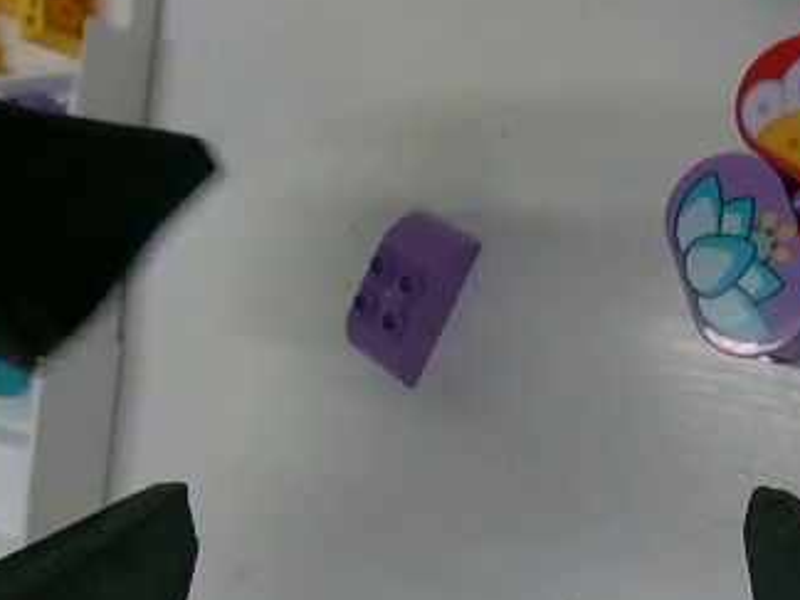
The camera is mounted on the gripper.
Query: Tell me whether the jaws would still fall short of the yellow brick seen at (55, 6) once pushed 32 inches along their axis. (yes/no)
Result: No
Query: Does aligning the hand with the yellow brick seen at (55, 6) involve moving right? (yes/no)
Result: No
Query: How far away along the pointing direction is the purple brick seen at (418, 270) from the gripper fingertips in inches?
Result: 7.3
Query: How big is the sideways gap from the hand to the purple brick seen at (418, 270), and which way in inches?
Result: left by 1.1
